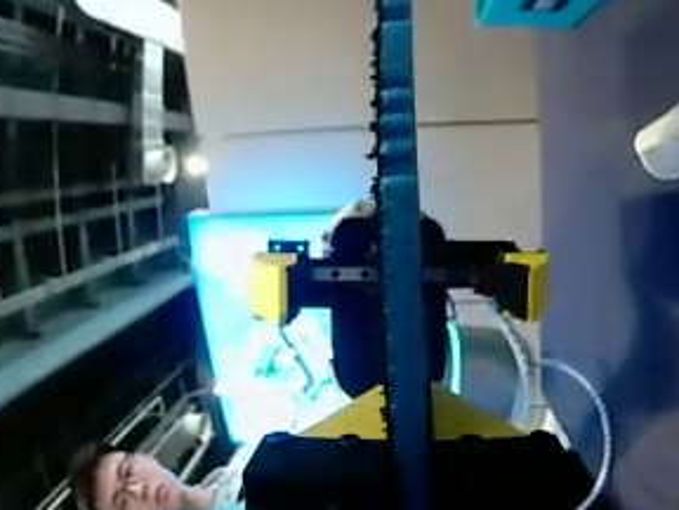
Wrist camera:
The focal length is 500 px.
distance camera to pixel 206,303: 185.2 centimetres
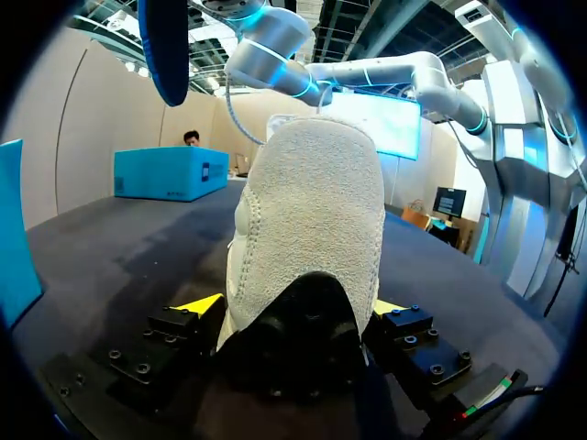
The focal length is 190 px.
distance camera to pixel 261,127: 228.4 centimetres
